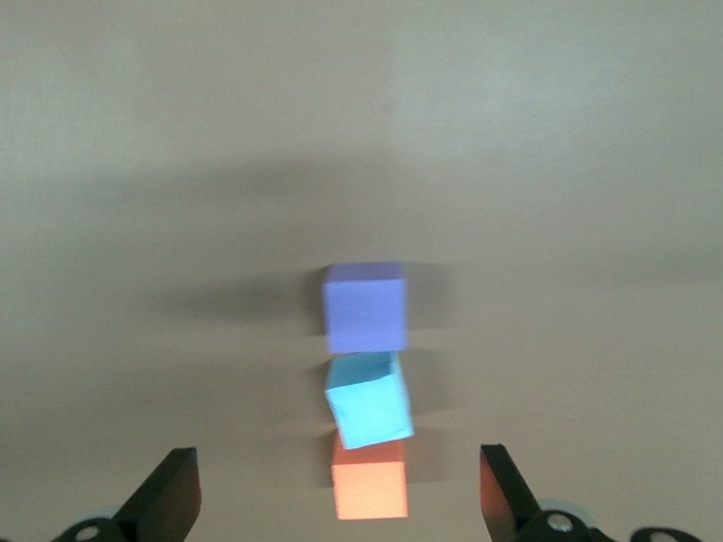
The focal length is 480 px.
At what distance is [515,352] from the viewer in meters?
0.44

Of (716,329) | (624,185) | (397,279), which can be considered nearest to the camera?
(397,279)

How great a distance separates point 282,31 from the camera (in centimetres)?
36.9

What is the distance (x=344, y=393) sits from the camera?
1.302 feet

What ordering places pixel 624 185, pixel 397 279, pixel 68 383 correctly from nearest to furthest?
pixel 397 279 < pixel 624 185 < pixel 68 383

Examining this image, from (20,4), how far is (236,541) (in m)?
0.53

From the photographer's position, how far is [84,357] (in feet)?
1.49

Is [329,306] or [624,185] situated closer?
[329,306]

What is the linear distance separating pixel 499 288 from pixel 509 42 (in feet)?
0.65

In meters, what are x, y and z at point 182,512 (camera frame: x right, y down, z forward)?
(-0.052, 0.070, 0.136)

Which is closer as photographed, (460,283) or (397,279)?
(397,279)

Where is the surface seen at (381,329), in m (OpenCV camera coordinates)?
(0.016, 0.045, 0.373)

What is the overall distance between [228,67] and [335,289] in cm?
19.4

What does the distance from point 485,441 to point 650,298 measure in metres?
0.20

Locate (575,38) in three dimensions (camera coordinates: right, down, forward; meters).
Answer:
(0.164, -0.178, 0.363)

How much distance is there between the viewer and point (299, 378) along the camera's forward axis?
0.46 meters

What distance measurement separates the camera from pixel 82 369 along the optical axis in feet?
1.51

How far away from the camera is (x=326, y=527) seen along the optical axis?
0.51m

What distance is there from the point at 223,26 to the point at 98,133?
0.14 metres

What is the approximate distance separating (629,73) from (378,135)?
20.1cm

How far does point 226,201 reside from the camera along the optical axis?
40.8cm

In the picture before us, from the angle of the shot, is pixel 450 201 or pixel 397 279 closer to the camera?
pixel 397 279

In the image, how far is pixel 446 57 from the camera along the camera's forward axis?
1.215 ft
